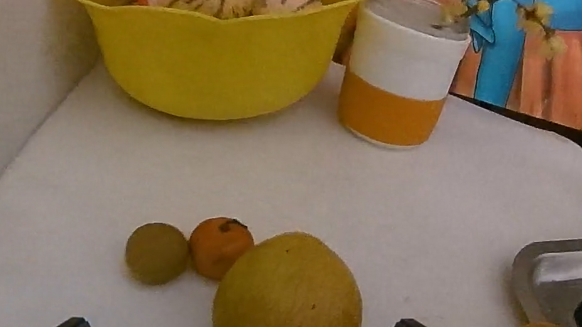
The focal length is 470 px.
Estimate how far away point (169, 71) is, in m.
0.27
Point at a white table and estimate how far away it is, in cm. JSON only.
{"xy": [458, 214], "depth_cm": 27.9}
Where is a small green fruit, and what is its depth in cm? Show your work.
Position in the image: (156, 253)
Edges: (125, 254), (189, 254)
Size in the image = 189 − 125 = 64 px
Actual size ≈ 2.9 cm
Distance from the camera = focal length × actual size / size in the image = 470 × 2.9 / 64 = 21.3 cm
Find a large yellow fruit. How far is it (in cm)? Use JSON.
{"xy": [286, 317], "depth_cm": 15.0}
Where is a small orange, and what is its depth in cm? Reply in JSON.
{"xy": [221, 246], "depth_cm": 20.6}
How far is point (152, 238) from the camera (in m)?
0.20
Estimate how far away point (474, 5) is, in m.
0.25
